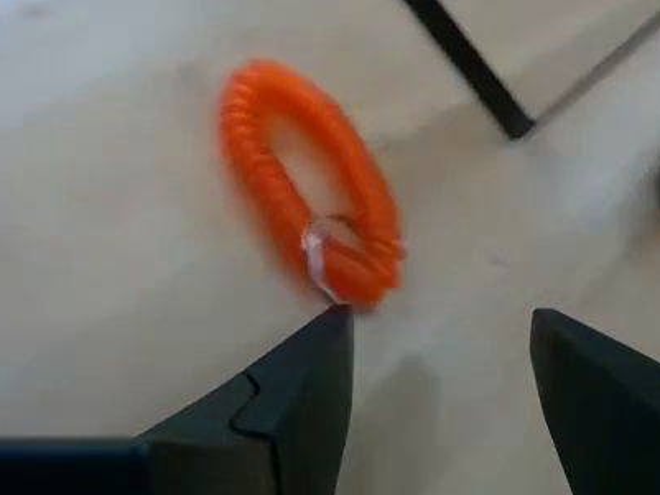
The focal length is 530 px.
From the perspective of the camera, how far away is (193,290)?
118mm

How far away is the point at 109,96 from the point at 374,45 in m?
0.07

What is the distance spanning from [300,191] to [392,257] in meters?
0.03

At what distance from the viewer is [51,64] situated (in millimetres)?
125

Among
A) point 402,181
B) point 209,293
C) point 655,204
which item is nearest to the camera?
point 209,293

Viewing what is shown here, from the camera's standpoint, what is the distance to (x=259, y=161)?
12.2 centimetres

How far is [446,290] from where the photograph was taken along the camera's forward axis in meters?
0.13

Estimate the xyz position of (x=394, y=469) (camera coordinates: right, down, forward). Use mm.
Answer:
(14, 49, 116)

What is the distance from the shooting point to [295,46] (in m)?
0.14

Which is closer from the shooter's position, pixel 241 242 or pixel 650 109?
pixel 241 242

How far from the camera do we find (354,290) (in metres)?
0.12

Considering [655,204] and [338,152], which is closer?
[338,152]

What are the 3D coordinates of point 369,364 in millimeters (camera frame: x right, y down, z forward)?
(9, 27, 122)

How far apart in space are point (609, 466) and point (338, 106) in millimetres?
105

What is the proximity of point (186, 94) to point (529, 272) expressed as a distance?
9.9 cm

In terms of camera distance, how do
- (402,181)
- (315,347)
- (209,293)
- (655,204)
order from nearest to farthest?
1. (315,347)
2. (209,293)
3. (402,181)
4. (655,204)

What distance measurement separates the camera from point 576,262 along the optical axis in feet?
0.48

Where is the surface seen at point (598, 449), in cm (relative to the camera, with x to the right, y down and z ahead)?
(4.0, 3.1, 7.6)

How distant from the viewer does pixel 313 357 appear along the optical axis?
81 mm

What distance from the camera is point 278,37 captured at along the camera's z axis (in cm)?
14.3

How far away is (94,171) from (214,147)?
0.03 m

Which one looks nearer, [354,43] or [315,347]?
[315,347]

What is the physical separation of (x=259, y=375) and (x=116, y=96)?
0.269ft
